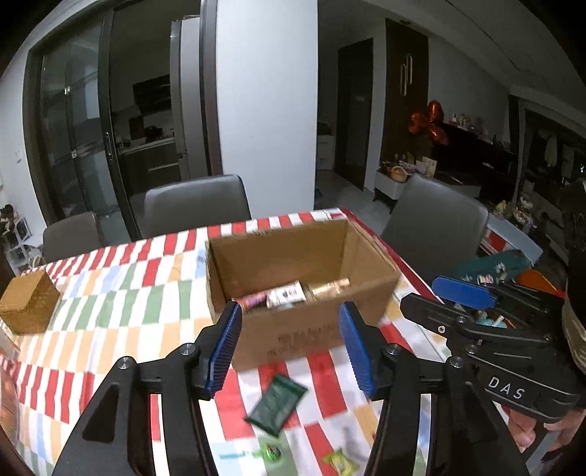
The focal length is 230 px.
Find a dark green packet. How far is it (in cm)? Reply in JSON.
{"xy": [277, 404], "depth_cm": 24.9}
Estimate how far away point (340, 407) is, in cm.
24.9
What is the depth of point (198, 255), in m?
0.53
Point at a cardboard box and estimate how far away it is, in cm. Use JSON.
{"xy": [324, 252], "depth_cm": 38.7}
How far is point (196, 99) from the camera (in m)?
1.05
